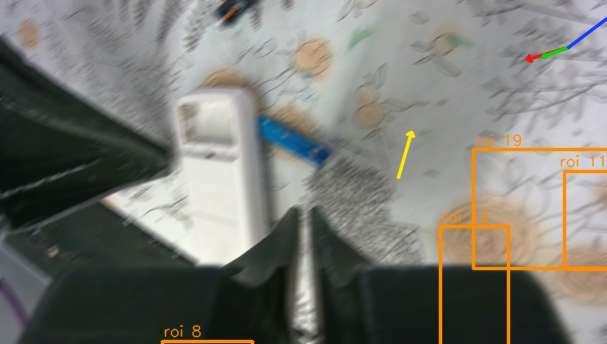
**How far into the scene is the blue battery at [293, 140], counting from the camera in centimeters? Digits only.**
15.5

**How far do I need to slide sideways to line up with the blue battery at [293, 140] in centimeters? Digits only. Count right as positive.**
-0.6

